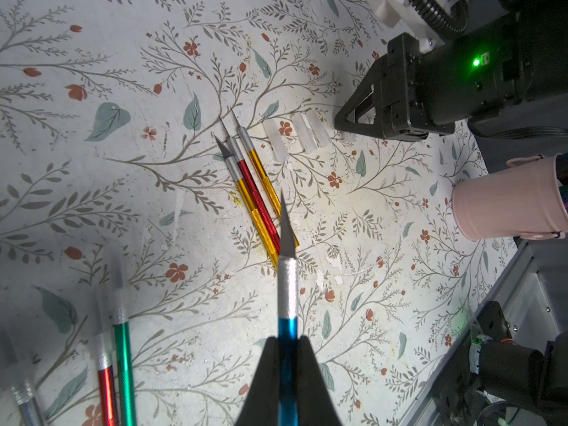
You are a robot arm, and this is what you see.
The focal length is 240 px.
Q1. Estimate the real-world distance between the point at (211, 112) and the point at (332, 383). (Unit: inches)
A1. 10 inches

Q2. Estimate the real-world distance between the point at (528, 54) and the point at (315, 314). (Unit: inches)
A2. 9 inches

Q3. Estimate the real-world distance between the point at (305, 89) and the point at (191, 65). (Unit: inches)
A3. 5 inches

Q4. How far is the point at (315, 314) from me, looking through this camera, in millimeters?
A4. 222 millimeters

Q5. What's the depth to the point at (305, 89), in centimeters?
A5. 27 centimeters

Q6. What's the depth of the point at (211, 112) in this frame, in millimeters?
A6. 208 millimeters

